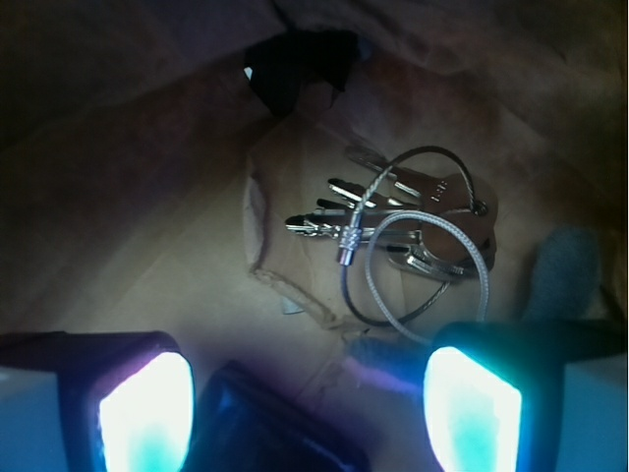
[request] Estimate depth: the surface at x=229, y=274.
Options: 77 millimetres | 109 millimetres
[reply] 109 millimetres
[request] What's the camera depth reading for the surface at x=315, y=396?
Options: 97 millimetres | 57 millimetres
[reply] 97 millimetres
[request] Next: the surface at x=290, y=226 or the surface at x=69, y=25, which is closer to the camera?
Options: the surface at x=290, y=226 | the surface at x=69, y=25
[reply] the surface at x=69, y=25
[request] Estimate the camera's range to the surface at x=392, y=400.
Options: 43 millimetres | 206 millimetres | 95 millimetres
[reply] 95 millimetres
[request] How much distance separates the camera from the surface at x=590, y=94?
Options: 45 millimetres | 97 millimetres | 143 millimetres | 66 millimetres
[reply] 66 millimetres
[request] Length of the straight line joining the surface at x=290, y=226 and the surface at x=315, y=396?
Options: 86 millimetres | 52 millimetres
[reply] 52 millimetres
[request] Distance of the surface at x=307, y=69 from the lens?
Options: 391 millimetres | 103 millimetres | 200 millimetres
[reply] 103 millimetres
